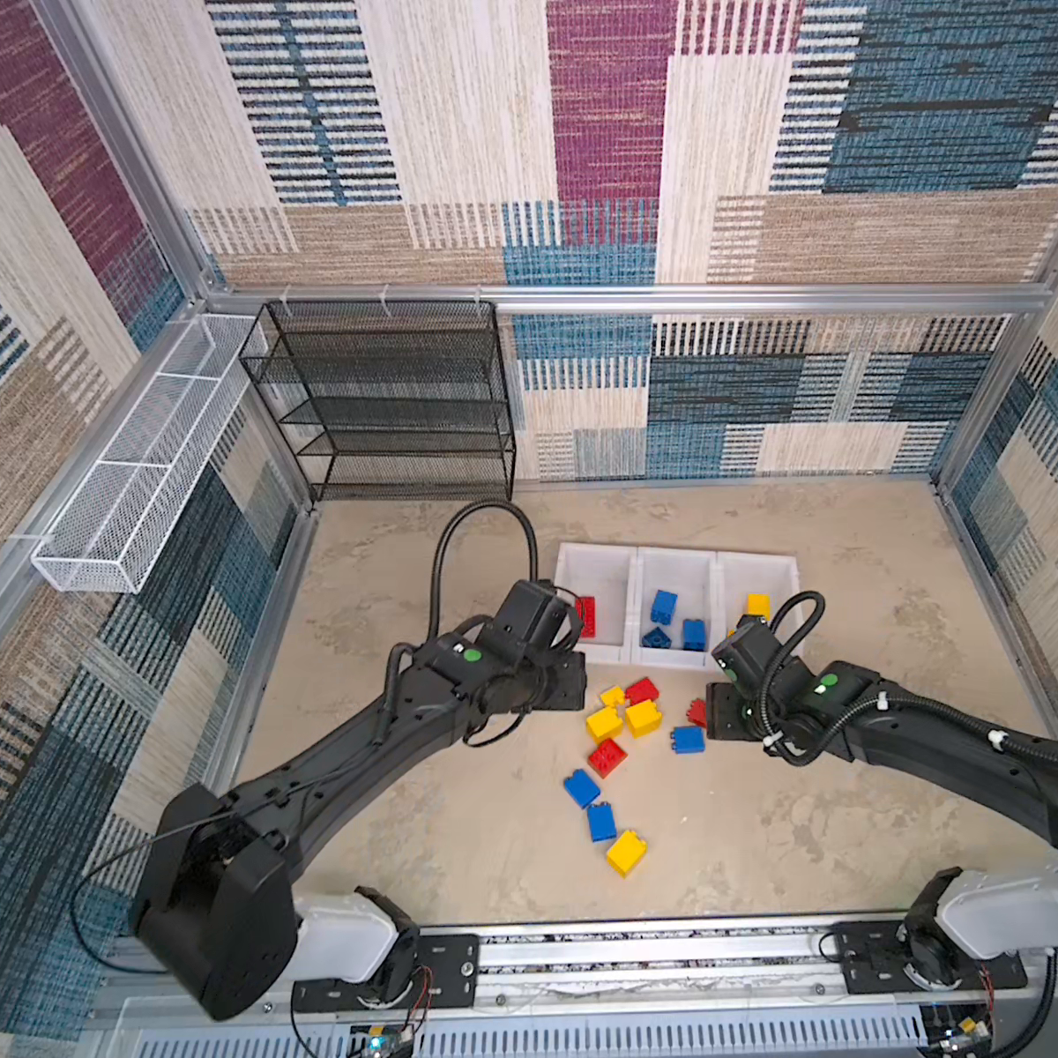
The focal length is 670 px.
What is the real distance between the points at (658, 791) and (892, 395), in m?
0.757
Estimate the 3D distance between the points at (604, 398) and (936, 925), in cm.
84.6
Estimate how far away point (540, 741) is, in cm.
92.0
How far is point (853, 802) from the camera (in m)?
0.868
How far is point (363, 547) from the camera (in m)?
1.147
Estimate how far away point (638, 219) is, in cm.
89.1
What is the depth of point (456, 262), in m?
0.933
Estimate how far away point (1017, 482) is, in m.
1.066
